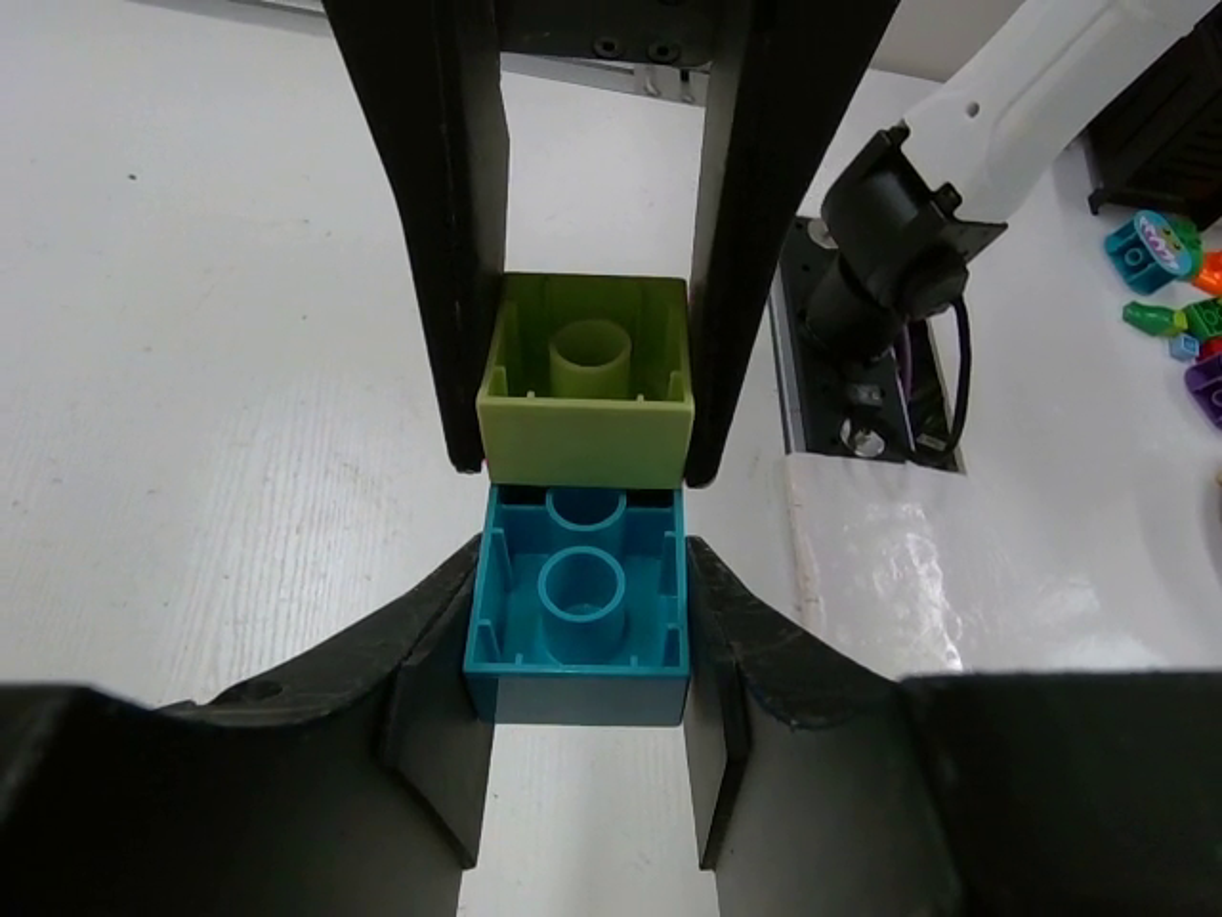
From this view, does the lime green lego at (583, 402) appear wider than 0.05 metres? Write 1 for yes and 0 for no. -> 0
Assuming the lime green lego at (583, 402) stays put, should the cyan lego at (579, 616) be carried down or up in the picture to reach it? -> Up
